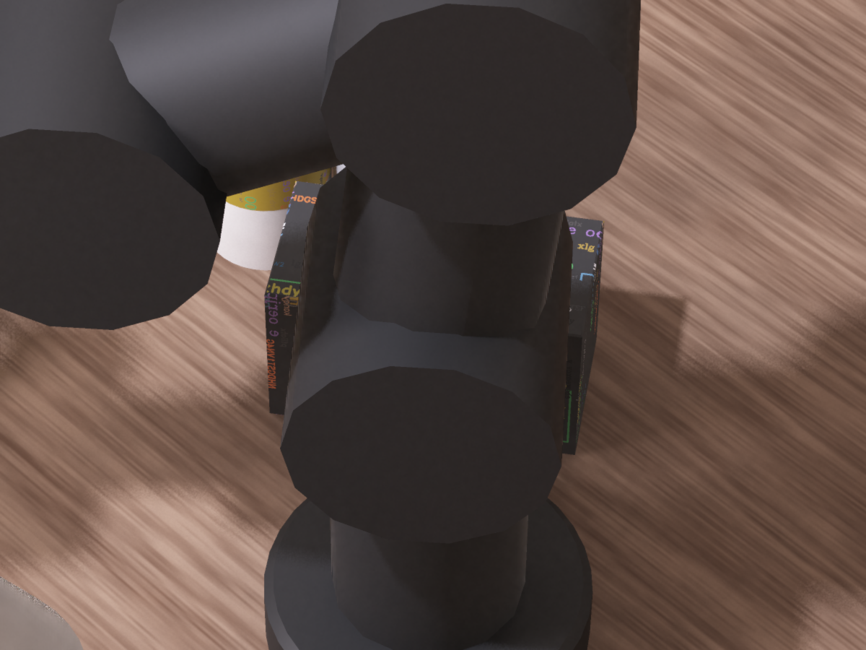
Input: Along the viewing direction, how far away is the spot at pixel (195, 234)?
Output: 1185 mm
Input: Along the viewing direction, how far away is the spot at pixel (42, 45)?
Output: 1178 mm
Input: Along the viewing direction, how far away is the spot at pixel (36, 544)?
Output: 1454 mm
